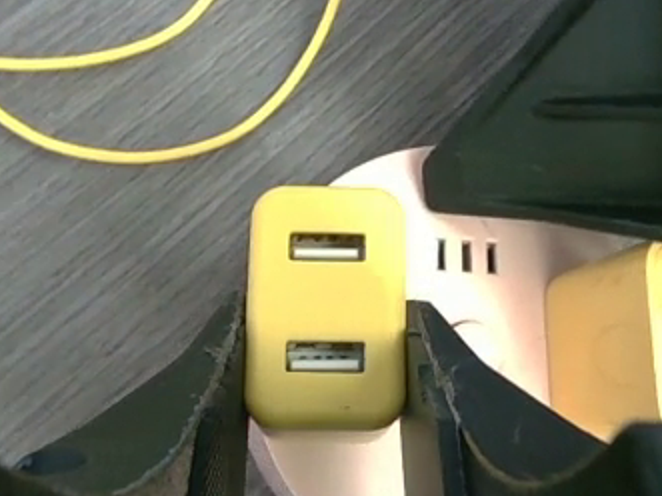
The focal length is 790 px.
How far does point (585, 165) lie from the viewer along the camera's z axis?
156 mm

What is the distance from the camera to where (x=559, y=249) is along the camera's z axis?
0.184 metres

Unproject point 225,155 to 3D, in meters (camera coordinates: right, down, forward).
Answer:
(-0.028, -0.025, 0.207)

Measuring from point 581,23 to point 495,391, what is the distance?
0.271 ft

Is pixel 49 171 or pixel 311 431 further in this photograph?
pixel 49 171

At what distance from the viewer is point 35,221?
0.197 meters

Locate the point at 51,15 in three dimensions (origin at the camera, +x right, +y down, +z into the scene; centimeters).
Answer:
(-7.3, -6.1, 20.4)

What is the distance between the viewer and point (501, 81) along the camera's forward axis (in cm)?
16.0

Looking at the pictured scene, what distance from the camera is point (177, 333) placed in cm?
19.9

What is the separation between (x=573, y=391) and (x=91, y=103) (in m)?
0.137

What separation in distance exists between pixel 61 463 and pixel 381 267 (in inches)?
2.54

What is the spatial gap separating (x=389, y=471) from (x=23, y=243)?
0.104 meters

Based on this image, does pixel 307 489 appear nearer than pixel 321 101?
Yes

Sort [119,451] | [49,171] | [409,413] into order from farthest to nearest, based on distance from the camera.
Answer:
[49,171] > [409,413] > [119,451]

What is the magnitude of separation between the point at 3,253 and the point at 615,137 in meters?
0.145

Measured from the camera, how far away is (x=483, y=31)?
22.5 cm

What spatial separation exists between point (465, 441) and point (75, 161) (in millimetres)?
149

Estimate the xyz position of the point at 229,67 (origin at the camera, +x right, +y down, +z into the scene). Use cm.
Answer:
(-2.7, -4.9, 21.0)

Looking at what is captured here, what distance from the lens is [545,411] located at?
0.091 metres

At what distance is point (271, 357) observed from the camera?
0.405 feet

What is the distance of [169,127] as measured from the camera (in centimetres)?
20.6

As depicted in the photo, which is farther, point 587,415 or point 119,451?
point 587,415

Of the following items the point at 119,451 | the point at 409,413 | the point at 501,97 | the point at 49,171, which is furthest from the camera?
the point at 49,171
